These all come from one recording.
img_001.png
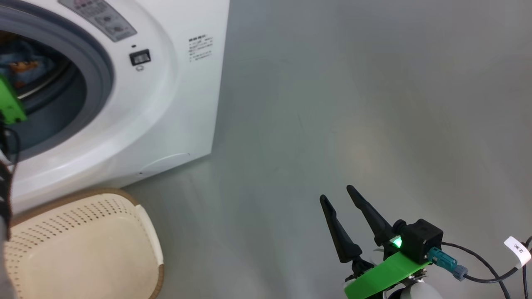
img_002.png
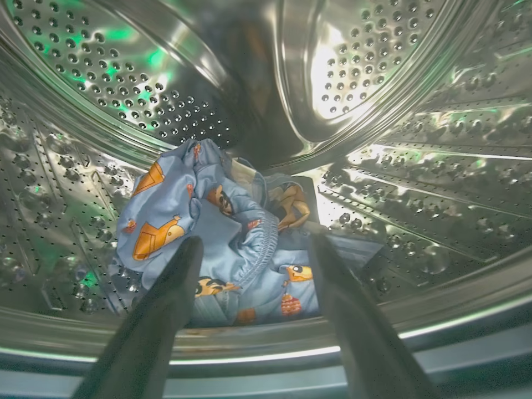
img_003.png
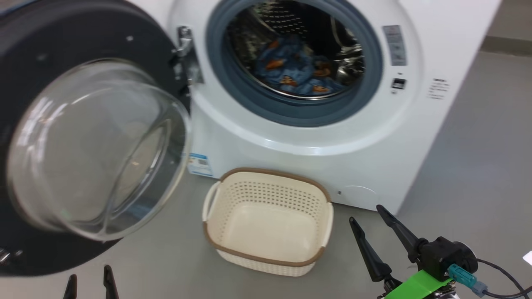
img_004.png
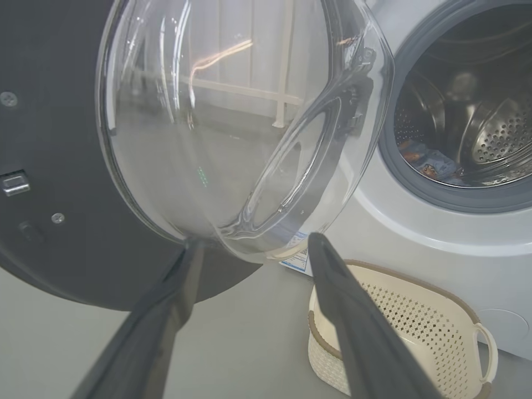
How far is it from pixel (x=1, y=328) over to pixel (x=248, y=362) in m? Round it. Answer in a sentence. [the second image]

They're about 0.15 metres apart.

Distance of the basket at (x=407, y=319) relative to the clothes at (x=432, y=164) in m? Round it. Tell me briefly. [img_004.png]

Around 0.33 metres, point to point.

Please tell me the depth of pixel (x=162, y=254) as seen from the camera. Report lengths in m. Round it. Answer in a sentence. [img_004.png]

I'd estimate 0.25 metres.

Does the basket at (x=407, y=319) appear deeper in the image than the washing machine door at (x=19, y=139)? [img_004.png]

yes

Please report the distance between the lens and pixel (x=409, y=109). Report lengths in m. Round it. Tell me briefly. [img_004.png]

Roughly 0.69 metres.

